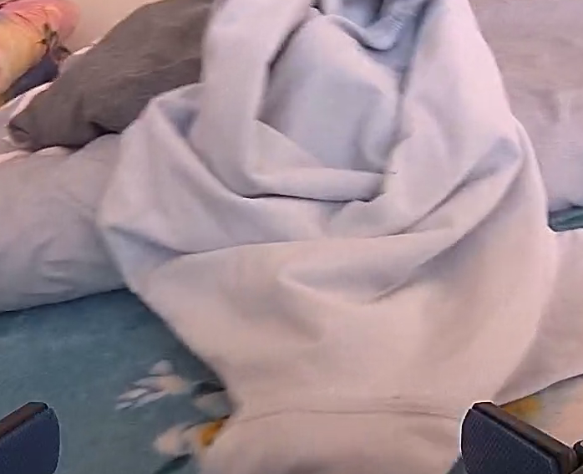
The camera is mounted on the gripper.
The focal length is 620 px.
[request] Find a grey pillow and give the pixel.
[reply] [124, 73]
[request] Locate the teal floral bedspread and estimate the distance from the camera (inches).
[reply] [7, 391], 10 inches
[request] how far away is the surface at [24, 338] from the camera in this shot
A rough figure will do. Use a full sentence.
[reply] The z-distance from the camera to the surface at [24, 338] is 12 inches.
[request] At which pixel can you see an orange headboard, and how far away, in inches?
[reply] This image doesn't seem to have an orange headboard in it.
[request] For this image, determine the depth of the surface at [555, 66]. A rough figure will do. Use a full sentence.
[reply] Looking through the camera, the surface at [555, 66] is about 16 inches away.
